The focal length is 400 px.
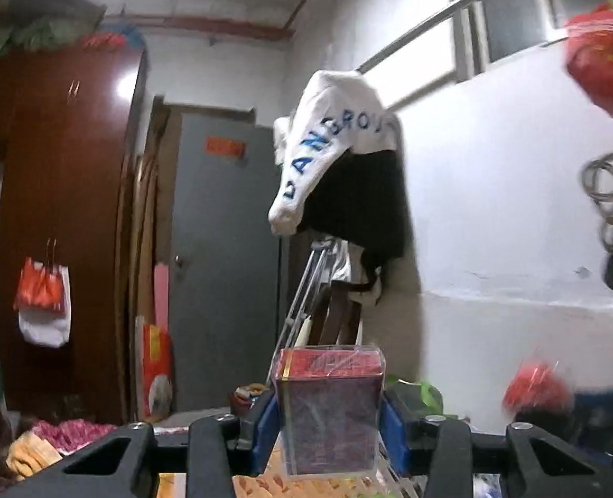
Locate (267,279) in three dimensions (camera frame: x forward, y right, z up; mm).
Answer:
(2737, -275, -213)

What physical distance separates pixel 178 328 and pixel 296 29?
2405 millimetres

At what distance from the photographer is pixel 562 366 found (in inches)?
28.45

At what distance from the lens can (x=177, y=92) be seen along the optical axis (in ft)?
8.97

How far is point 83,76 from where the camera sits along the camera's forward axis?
1987 mm

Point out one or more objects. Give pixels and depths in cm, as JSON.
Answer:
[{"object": "box", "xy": [331, 409], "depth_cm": 13.3}, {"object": "grey door", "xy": [223, 264], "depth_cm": 262.3}, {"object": "brown wardrobe", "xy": [64, 200], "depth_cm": 195.5}, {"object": "white garment", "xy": [328, 142], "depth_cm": 119.4}]

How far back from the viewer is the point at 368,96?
4.580 feet

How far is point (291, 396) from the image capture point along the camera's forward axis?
0.434 feet

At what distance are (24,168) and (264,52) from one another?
2.04 meters

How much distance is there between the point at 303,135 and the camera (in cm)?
120.8

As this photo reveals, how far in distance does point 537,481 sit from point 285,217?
115.0 centimetres

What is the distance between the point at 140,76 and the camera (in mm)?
2295

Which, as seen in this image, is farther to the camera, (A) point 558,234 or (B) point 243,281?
(B) point 243,281

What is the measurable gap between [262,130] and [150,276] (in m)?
1.27

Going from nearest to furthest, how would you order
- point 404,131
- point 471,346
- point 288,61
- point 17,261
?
point 471,346, point 404,131, point 17,261, point 288,61

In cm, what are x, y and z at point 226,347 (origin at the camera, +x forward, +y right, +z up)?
(257.7, -54.5, -65.7)

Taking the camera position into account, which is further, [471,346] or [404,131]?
[404,131]

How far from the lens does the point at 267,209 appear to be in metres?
2.76
